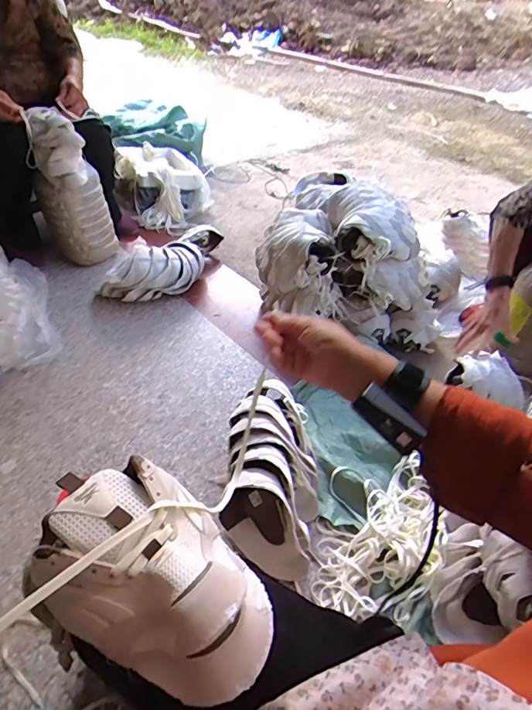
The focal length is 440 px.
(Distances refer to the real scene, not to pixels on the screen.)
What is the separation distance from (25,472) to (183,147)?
5.285ft

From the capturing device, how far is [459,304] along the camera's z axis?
1.58 metres

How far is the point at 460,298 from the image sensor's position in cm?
160.0

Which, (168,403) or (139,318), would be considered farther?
(139,318)

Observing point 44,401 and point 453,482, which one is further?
point 44,401

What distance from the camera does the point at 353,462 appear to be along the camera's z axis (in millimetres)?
981

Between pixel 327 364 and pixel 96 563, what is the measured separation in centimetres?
27.9

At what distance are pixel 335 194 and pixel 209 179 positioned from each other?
3.831ft

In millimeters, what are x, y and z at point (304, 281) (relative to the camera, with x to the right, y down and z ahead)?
(103, -196, 1178)

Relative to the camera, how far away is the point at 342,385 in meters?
0.47

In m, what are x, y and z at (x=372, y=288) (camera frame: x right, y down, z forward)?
(0.296, -0.186, 1.219)

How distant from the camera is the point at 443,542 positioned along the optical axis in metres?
0.81

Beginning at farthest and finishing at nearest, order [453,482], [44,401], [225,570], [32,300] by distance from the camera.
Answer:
[32,300], [44,401], [453,482], [225,570]

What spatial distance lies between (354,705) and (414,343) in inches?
42.99

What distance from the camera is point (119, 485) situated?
0.41 m

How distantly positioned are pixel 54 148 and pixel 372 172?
78.78 inches

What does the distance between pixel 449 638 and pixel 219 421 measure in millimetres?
617

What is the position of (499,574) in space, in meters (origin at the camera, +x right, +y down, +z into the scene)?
(0.347, 0.326, 0.651)

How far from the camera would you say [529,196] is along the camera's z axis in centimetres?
116.3

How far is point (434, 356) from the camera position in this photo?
134.0 cm

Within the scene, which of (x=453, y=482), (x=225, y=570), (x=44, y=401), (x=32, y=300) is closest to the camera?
(x=225, y=570)

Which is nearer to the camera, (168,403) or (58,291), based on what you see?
(168,403)

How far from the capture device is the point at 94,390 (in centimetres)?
110.8
